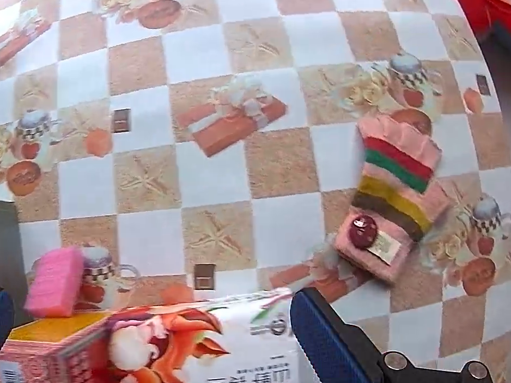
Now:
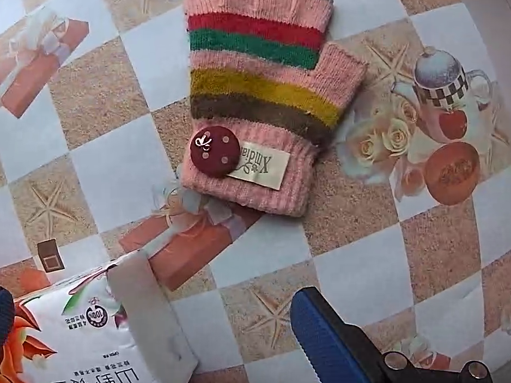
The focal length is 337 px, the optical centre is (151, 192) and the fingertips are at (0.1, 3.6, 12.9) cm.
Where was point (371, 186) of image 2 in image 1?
[432, 274]
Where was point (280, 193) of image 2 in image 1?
[389, 267]
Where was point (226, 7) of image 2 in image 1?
[387, 138]
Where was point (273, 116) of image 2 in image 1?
[397, 218]
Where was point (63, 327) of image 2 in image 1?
[245, 333]
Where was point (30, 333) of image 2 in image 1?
[209, 335]
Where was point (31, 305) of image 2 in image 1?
[218, 313]
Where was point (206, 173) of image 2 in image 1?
[355, 244]
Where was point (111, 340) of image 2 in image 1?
[283, 346]
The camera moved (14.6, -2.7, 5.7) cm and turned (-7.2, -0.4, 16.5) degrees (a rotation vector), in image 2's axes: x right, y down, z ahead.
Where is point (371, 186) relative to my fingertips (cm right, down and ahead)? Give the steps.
Same point in image 1: (432, 274)
Lens distortion: too large to triangulate
Depth by eye ~ 18.1 cm
Right of the camera ~ 14.0 cm
Down from the camera ~ -0.4 cm
From the fingertips = (right, down, depth) - fingertips = (14.0, -0.4, 18.1) - (0.1, 3.6, 12.9) = (13.9, -4.0, 5.2) cm
Would the fingertips close on that exact spot? no
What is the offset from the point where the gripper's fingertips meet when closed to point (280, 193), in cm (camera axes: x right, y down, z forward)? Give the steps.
Same point in image 1: (389, 267)
Lens distortion: too large to triangulate
Depth by eye ~ 18.2 cm
Right of the camera ~ 7.4 cm
Down from the camera ~ 0.0 cm
From the fingertips = (right, down, depth) - fingertips = (7.4, 0.0, 18.2) - (0.1, 3.6, 12.9) = (7.3, -3.6, 5.3) cm
Would the fingertips close on that exact spot? no
